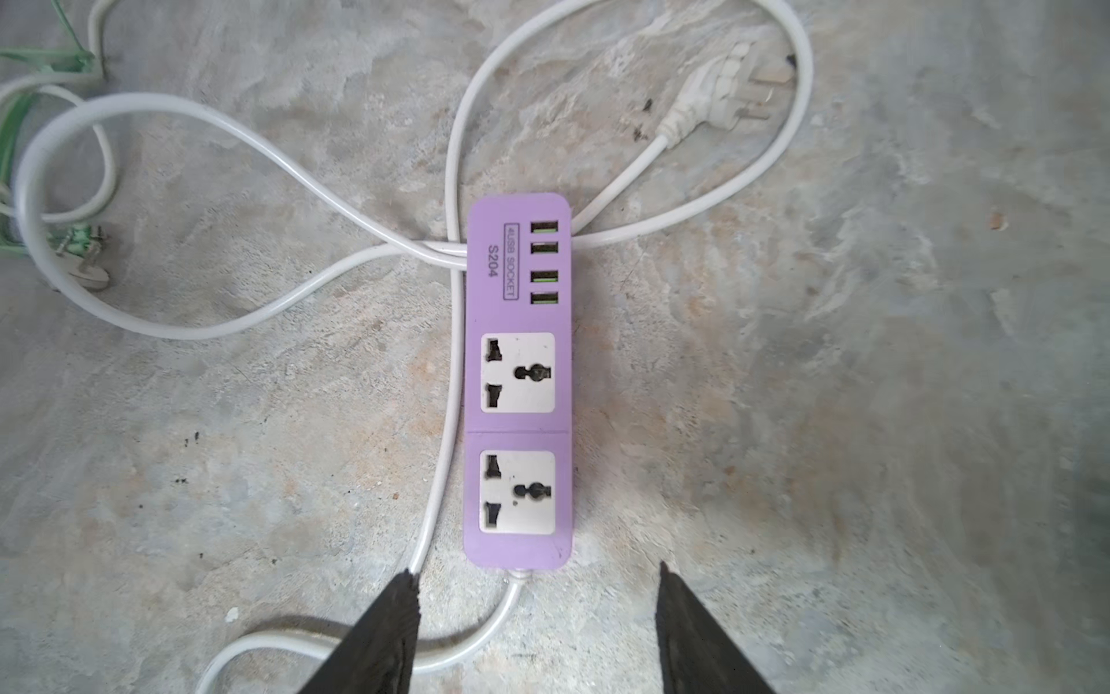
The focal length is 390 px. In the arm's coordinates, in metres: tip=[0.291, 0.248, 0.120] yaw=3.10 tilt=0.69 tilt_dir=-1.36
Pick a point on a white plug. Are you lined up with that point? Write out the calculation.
White plug: at (718, 97)
Spot straight below the gripper: (567, 535)
Offset right in the picture ≈ 0.080 m
Offset up in the picture ≈ 0.196 m
Picture right, in the arm's axes = (cos(yaw), sin(yaw)) = (cos(3.10), sin(3.10)) = (-0.999, 0.042)
Picture up, in the arm's axes = (-sin(yaw), cos(yaw)) = (-0.042, -0.999)
Move = offset right · picture right + offset up · picture up = 0.080 · (-0.999, 0.042) + 0.196 · (-0.042, -0.999) = (-0.088, -0.192) m
Target = tip + move = (0.291, 0.248) + (-0.088, -0.192) = (0.203, 0.056) m
Length of the move = √((-0.088)² + (-0.192)²) = 0.211 m
Lined up (within 0.02 m)? 0.211 ≥ 0.02, so no
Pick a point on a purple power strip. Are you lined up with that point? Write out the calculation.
Purple power strip: at (518, 509)
Spot straight below the gripper: (567, 535)
Offset right in the picture ≈ -0.021 m
Offset up in the picture ≈ 0.010 m
Picture right, in the arm's axes = (cos(yaw), sin(yaw)) = (cos(3.10), sin(3.10)) = (-0.999, 0.042)
Picture up, in the arm's axes = (-sin(yaw), cos(yaw)) = (-0.042, -0.999)
Move = offset right · picture right + offset up · picture up = -0.021 · (-0.999, 0.042) + 0.010 · (-0.042, -0.999) = (0.021, -0.011) m
Target = tip + move = (0.291, 0.248) + (0.021, -0.011) = (0.312, 0.237) m
Length of the move = √(0.021² + (-0.011)²) = 0.024 m
Lined up (within 0.02 m)? 0.024 ≥ 0.02, so no
